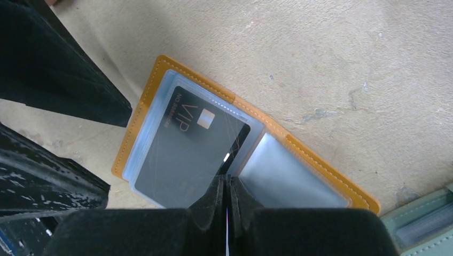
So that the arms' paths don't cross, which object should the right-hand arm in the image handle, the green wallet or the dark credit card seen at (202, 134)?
The green wallet.
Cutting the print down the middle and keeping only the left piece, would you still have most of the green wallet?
No.
